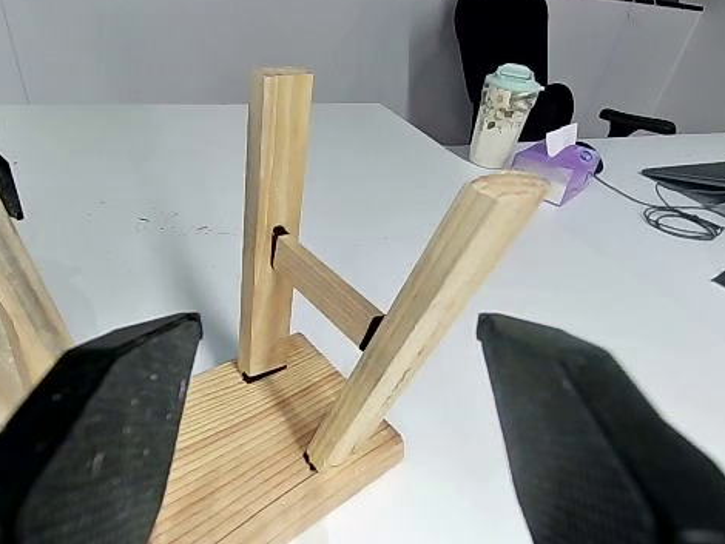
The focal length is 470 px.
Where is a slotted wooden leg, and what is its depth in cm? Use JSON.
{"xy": [494, 207], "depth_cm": 13.0}
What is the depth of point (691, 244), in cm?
63.3
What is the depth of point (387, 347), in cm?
17.7
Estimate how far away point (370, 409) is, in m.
0.209
